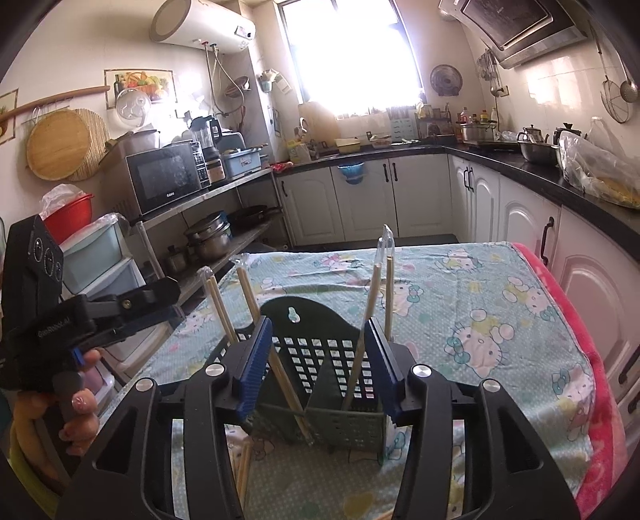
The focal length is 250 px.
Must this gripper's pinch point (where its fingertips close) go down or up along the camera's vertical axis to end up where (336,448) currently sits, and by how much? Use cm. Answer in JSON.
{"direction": "down", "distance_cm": 16.5}

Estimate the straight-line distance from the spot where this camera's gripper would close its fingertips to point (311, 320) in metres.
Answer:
0.088

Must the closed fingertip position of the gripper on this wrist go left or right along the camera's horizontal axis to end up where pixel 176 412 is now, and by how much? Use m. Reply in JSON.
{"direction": "left", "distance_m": 0.048}

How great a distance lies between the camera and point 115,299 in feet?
0.348

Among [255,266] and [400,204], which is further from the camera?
[400,204]

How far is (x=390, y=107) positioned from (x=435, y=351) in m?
2.123

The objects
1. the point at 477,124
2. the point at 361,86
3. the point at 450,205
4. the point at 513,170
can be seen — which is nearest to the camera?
the point at 513,170

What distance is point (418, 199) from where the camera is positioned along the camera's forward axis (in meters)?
1.565

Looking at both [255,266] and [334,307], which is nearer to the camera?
[334,307]

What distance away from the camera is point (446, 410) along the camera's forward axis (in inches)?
2.15

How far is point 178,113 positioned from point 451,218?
2060mm

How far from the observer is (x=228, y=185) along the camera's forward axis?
1.255m

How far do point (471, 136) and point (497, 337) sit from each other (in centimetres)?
143.1

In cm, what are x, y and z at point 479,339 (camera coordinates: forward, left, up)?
(28.9, -23.5, -11.1)

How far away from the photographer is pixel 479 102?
1.410 meters

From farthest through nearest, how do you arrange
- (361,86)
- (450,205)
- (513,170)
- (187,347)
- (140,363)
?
(361,86), (450,205), (140,363), (513,170), (187,347)

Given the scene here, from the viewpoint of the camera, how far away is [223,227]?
1.228 m

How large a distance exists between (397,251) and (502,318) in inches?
12.51

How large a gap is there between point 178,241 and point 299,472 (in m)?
1.444

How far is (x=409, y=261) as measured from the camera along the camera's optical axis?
1.727 feet

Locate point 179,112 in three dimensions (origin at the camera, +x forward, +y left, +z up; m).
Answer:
(1.260, 0.957, 1.039)

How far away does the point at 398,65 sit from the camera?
1.578 meters

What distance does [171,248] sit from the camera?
46.75 inches

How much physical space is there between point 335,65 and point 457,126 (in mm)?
1236

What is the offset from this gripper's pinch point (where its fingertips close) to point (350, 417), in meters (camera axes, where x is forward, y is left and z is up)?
(0.029, -0.023, -0.079)

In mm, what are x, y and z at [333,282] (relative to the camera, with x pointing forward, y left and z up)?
(521, -32, -40)

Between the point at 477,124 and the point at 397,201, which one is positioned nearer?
the point at 477,124
